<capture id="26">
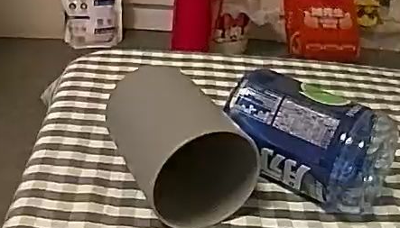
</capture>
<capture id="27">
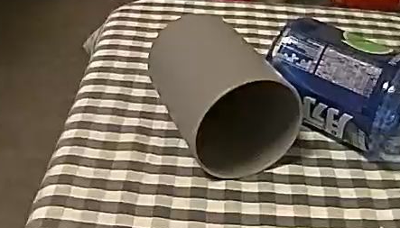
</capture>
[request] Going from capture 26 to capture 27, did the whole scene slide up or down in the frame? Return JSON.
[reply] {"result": "up"}
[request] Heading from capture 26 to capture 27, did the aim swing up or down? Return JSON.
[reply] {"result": "down"}
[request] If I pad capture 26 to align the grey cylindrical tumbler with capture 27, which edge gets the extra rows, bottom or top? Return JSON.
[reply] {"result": "bottom"}
